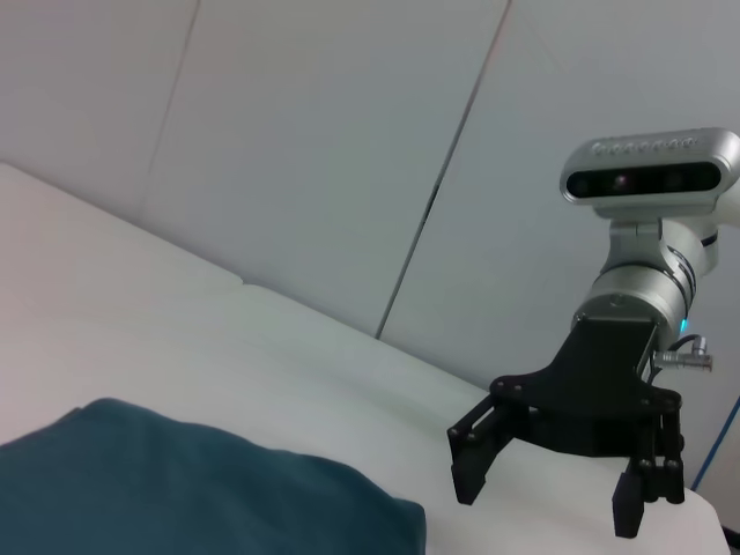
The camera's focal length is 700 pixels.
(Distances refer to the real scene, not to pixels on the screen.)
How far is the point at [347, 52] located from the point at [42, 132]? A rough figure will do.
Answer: about 18 in
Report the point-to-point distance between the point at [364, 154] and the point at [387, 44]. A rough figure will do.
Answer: about 5 in
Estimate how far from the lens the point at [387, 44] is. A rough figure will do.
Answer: about 33 in
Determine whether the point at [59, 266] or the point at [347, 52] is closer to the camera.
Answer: the point at [59, 266]
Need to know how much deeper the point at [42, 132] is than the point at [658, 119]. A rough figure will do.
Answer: about 10 in
